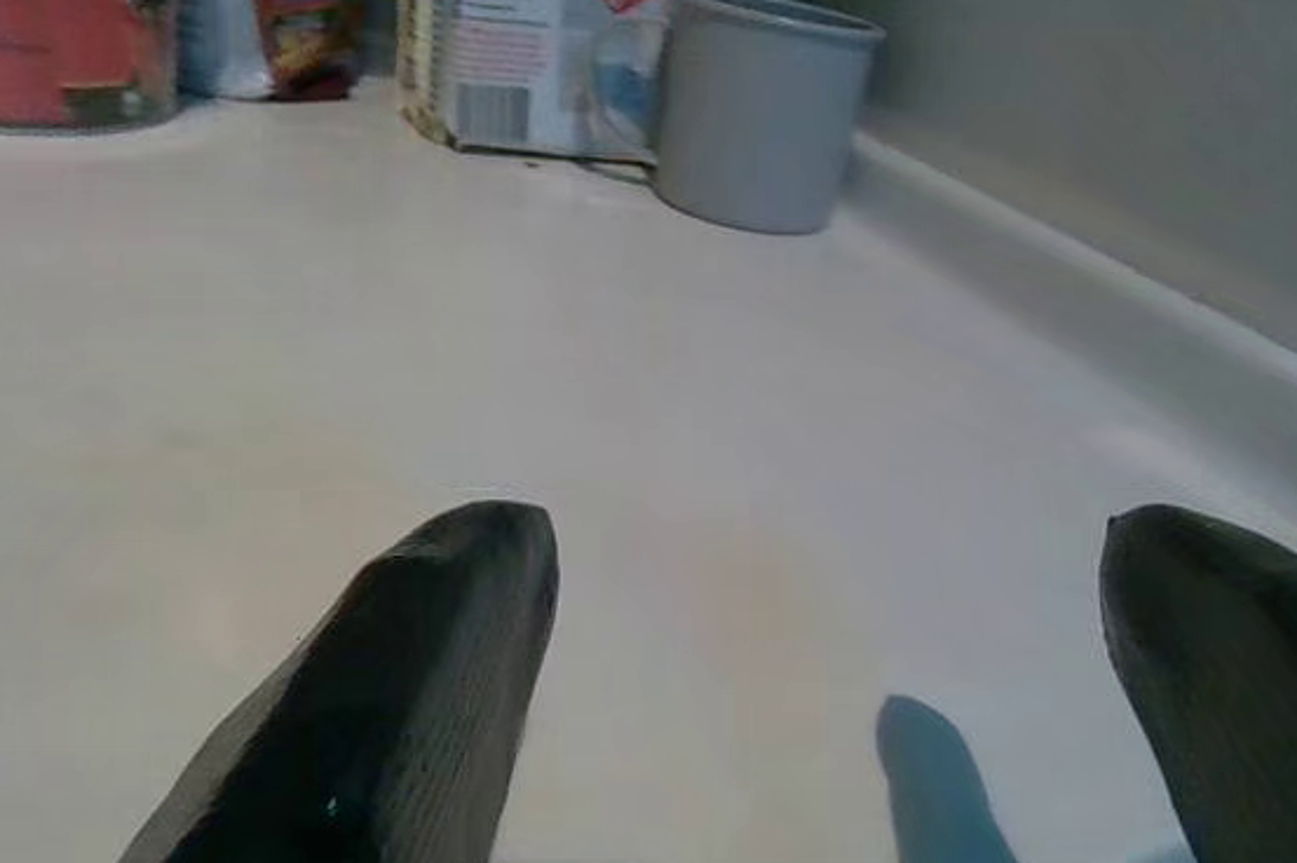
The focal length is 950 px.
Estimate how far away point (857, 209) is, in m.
0.42
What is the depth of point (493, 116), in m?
0.40
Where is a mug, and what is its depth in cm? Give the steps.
Position in the image: (732, 165)
Endpoints: (591, 64), (850, 138)
Span in pixels = √((850 − 591)² + (138 − 64)²) = 269 px
Actual span ≈ 11.7 cm
Depth = focal length × actual span / span in pixels = 950 × 11.7 / 269 = 41.3 cm
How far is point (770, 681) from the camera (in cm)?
16.1
